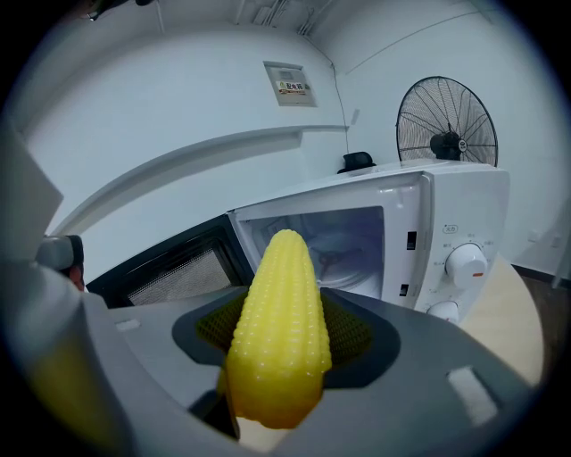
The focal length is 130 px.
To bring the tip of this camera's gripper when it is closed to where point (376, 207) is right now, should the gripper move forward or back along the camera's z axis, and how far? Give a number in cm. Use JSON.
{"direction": "forward", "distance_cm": 2.6}

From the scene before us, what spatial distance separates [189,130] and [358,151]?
1.620 metres

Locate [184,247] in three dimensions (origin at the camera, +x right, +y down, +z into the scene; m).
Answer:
(-0.205, 0.047, 0.231)

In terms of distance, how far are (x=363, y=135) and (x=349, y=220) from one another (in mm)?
1401

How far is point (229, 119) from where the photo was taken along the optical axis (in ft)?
2.557

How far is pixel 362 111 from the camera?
3.530 feet

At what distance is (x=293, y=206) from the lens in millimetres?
195

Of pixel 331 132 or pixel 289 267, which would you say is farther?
pixel 331 132

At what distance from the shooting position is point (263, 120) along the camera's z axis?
878 millimetres

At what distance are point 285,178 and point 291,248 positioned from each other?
115.3 centimetres

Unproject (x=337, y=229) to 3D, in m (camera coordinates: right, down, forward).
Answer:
(0.182, 0.019, 0.460)

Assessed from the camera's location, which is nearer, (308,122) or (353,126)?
(308,122)

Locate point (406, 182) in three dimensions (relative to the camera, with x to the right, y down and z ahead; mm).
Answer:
(118, -41, 103)

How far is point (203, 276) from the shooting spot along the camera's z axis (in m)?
0.269

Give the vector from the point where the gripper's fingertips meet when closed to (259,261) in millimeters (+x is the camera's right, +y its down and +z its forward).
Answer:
(-64, 45, 233)

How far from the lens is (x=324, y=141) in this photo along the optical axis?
1.181 metres

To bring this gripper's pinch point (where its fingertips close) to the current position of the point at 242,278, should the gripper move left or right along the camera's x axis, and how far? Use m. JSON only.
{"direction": "left", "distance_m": 0.104}

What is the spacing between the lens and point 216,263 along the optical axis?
0.289m

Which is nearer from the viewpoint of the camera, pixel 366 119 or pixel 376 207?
pixel 376 207

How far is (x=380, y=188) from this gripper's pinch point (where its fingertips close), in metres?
0.139

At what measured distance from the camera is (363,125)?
1151 millimetres

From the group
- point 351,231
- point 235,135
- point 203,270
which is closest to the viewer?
point 203,270

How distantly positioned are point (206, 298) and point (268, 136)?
1.267 metres

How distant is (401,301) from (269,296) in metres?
0.203

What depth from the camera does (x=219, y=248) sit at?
11.35 inches

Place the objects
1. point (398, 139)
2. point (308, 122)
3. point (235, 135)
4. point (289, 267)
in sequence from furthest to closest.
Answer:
point (308, 122), point (235, 135), point (398, 139), point (289, 267)

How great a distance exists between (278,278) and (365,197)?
12.3 centimetres
